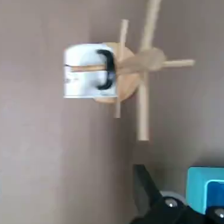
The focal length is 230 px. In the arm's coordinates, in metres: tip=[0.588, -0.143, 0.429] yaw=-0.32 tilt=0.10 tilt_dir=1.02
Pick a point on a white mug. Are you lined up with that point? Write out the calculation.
White mug: at (81, 86)
Spot straight below the gripper: (74, 108)
Offset right in the picture: about 0.014 m
Offset up in the picture: about 0.055 m
Picture right, in the arm's axes = (cos(yaw), sin(yaw)) = (cos(-0.32), sin(-0.32)) = (0.949, -0.315)
Picture up, in the arm's axes = (-sin(yaw), cos(yaw)) = (0.315, 0.949)
Move = offset right * picture right + offset up * picture up = 0.014 * (0.949, -0.315) + 0.055 * (0.315, 0.949) = (0.031, 0.048) m
Target = tip + move = (0.588, -0.143) + (0.031, 0.048) = (0.619, -0.095) m
Distance to move = sqrt(0.031^2 + 0.048^2) = 0.057 m
Lined up (within 0.02 m)? 0.057 >= 0.02, so no
